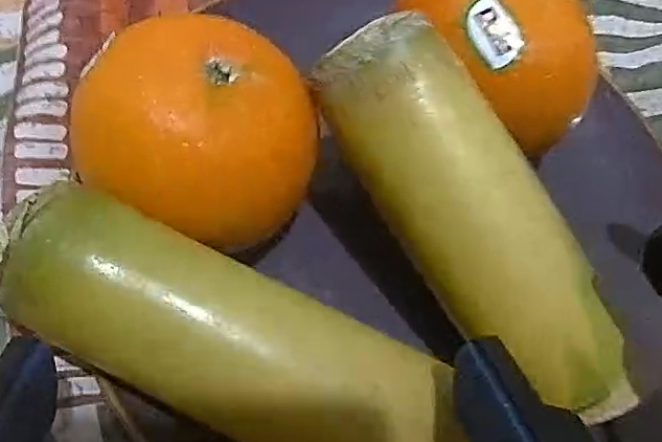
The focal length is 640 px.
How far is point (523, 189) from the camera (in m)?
0.14
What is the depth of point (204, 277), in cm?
12.5
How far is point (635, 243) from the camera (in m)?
0.18
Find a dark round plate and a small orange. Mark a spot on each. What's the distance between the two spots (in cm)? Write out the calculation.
Dark round plate: pixel (608, 175), depth ≈ 19.7 cm
Small orange: pixel (195, 128), depth ≈ 14.2 cm
Offset across the image ≈ 13.4 cm
Depth offset = 19.7 - 14.2 = 5.5 cm
Distance = sqrt(offset across the image^2 + depth offset^2) = sqrt(13.4^2 + 5.5^2) = 14.5 cm
